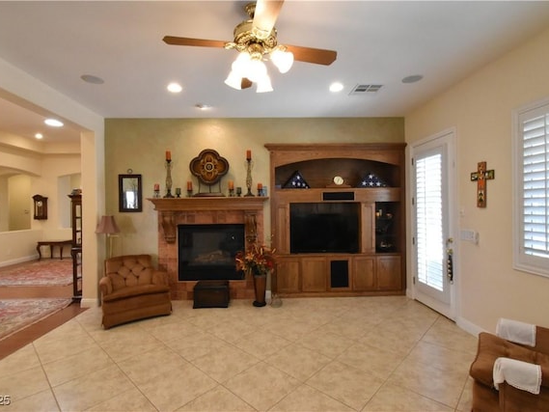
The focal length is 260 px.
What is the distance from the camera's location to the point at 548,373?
1.61 meters

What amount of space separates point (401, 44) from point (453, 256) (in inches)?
101

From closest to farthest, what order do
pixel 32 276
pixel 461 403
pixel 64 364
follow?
pixel 461 403 < pixel 64 364 < pixel 32 276

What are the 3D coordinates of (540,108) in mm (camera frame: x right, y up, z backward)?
(2324, 854, -2354)

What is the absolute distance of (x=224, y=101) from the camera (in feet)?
11.8

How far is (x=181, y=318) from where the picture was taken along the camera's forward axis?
343 cm

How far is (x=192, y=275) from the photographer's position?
4219 millimetres

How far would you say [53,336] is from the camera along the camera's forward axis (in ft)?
9.62

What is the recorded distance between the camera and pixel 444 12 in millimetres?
2023

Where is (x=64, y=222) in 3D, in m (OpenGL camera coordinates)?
(-6.74, -0.52, -7.95)

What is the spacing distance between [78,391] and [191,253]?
2335 millimetres

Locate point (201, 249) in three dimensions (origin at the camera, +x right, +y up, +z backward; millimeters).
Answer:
(-1252, -734, -4303)

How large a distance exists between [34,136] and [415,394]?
8306 millimetres

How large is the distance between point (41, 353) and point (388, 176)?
212 inches

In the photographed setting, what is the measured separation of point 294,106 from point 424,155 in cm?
205

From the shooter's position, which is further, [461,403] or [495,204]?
[495,204]

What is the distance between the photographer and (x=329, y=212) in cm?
448

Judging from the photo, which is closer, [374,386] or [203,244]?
[374,386]

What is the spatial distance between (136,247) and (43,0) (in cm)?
330

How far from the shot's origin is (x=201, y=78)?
2910mm

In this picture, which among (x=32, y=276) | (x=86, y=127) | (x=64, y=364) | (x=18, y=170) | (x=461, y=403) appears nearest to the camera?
(x=461, y=403)

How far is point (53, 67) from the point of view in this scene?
102 inches
